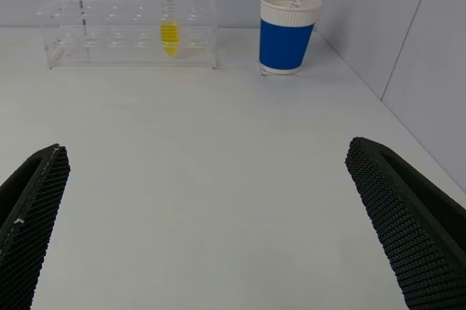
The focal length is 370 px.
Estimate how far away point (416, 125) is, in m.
0.387
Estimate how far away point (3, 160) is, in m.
0.350
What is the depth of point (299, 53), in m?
0.487
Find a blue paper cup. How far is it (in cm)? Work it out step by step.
Pixel: (286, 22)
Edge pixels: (260, 32), (309, 34)
Size in the image = √((309 - 260)² + (34 - 32)²) = 49 px
Actual size ≈ 6.3 cm
Depth = focal length × actual size / size in the image = 370 × 6.3 / 49 = 47.6 cm
